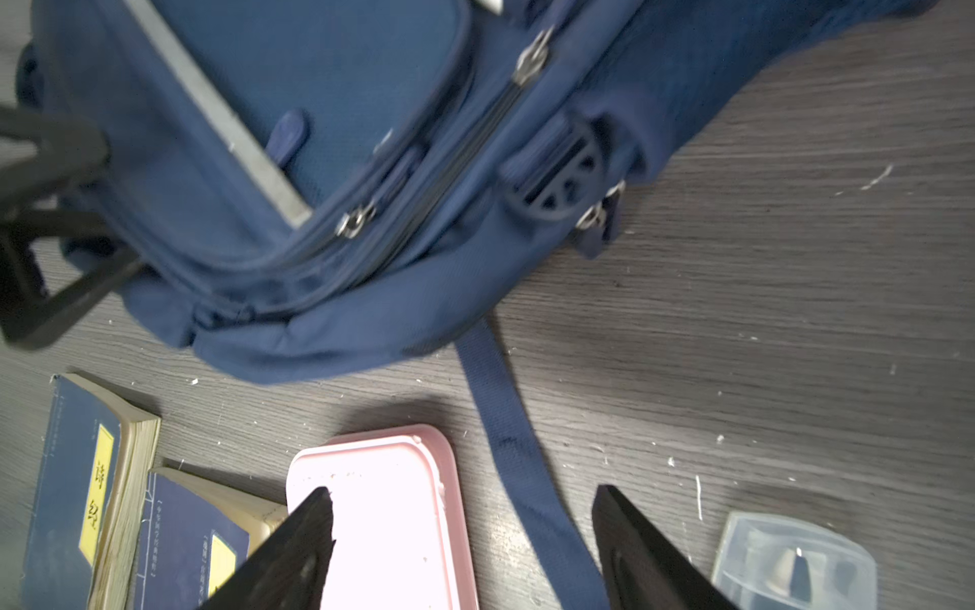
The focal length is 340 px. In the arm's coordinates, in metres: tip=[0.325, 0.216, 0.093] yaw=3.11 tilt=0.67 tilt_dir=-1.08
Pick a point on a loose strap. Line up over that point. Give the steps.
Loose strap: at (507, 422)
Going straight down, the gripper lands at: (532, 436)
Gap right in the picture: about -0.012 m
Gap up in the picture: about 0.005 m
Picture right, in the arm's axes = (cos(yaw), sin(yaw)) = (cos(3.11), sin(3.11)) = (-1.000, 0.032)
Picture up, in the arm's axes = (-sin(yaw), cos(yaw)) = (-0.032, -1.000)
Move = gap right * picture right + gap up * picture up = -0.012 * (-1.000, 0.032) + 0.005 * (-0.032, -1.000) = (0.012, -0.005) m
Goal = tip + move = (0.325, 0.216) + (0.012, -0.005) = (0.337, 0.211) m
Distance to move = sqrt(0.012^2 + (-0.005)^2) = 0.013 m
Lined up to begin with (within 0.02 m)? 0.013 < 0.02, so yes
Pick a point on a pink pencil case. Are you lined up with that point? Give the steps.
Pink pencil case: at (380, 517)
Going straight down, the gripper lands at: (532, 436)
Gap right in the picture: about -0.065 m
Gap up in the picture: about -0.034 m
Picture right, in the arm's axes = (cos(yaw), sin(yaw)) = (cos(3.11), sin(3.11)) = (-1.000, 0.032)
Picture up, in the arm's axes = (-sin(yaw), cos(yaw)) = (-0.032, -1.000)
Move = gap right * picture right + gap up * picture up = -0.065 * (-1.000, 0.032) + (-0.034) * (-0.032, -1.000) = (0.066, 0.032) m
Goal = tip + move = (0.325, 0.216) + (0.066, 0.032) = (0.391, 0.248) m
Distance to move = sqrt(0.066^2 + 0.032^2) = 0.073 m
Lined up (within 0.02 m)? 0.073 >= 0.02, so no
